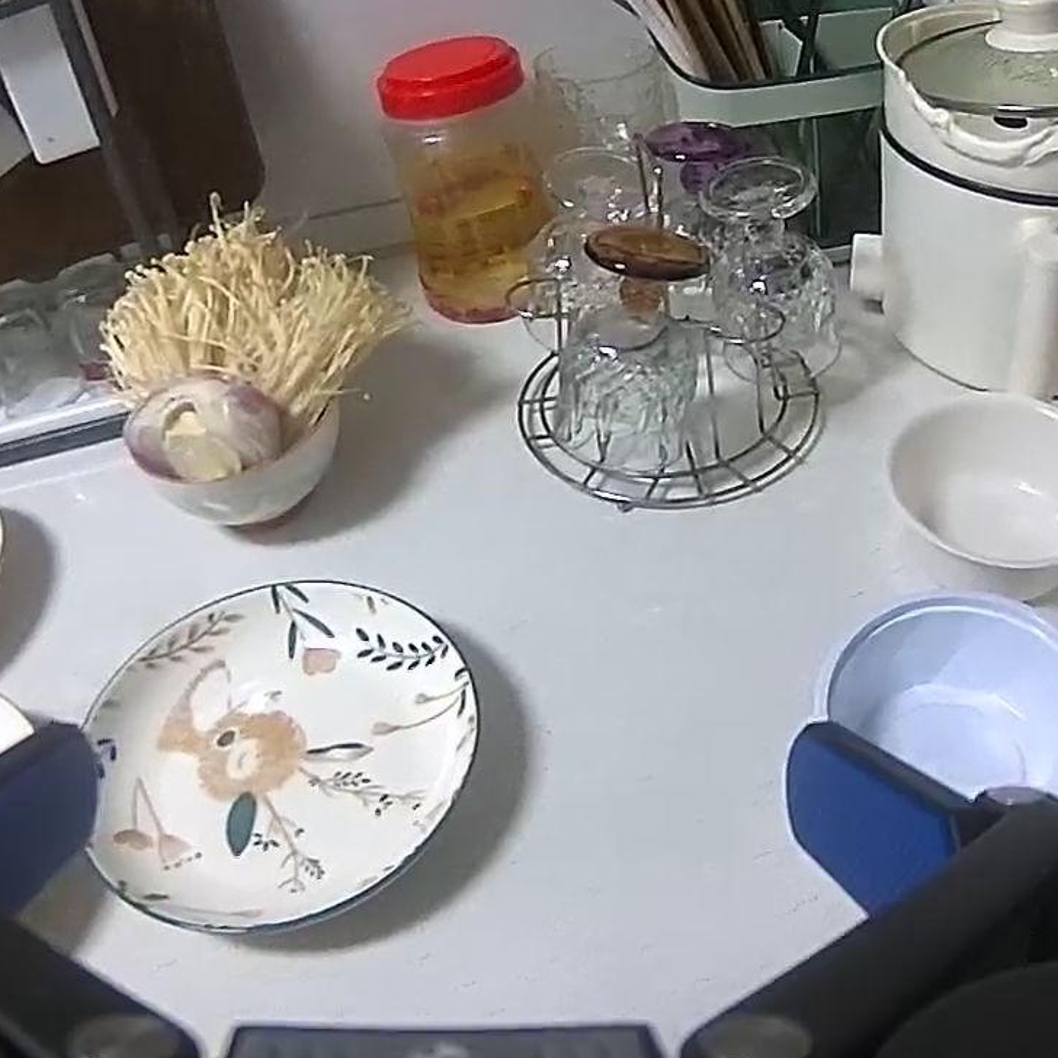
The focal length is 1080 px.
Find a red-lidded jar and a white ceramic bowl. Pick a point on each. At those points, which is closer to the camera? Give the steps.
Red-lidded jar: at (454, 103), depth ≈ 63.0 cm
White ceramic bowl: at (1003, 490), depth ≈ 49.7 cm
Depths: 49.7 < 63.0
Closer to the camera: white ceramic bowl
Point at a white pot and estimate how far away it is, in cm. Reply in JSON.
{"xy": [1044, 320], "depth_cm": 45.5}
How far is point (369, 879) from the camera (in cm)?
40.6
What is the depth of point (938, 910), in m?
0.068
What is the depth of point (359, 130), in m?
0.727
